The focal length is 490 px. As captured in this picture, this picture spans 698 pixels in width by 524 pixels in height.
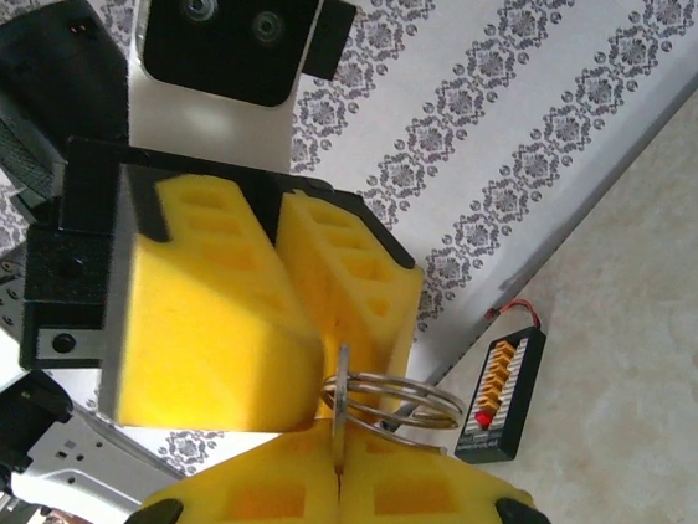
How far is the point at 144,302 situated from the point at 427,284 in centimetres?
63.8

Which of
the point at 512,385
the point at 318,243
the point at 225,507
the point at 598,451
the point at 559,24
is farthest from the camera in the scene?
the point at 559,24

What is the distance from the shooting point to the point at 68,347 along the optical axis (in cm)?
13.7

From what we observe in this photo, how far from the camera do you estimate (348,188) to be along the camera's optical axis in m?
0.67

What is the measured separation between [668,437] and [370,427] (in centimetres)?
33.2

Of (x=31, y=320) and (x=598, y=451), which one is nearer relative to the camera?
(x=31, y=320)

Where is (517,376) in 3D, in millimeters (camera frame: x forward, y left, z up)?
(479, -163, -112)

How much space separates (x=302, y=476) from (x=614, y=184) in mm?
633

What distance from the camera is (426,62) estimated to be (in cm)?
62.8

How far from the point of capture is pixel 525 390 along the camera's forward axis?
0.47 metres

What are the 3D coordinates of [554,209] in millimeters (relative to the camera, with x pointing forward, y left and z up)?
(671, -279, 72)

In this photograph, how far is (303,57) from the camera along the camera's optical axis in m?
0.14

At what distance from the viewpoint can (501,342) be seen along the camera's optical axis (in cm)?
54.1

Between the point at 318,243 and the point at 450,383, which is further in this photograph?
the point at 450,383

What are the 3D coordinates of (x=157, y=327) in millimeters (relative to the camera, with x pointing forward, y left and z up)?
(78, 31, -11)

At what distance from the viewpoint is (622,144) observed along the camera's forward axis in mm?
651

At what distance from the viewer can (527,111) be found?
2.107 ft

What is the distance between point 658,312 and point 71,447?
1.643 ft

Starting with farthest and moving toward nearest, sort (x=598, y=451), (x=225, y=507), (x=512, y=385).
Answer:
(x=512, y=385) → (x=598, y=451) → (x=225, y=507)

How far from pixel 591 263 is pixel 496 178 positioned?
18.7cm

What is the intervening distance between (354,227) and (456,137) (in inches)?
22.33

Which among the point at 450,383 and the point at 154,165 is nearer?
the point at 154,165

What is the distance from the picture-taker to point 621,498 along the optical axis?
12.80 inches
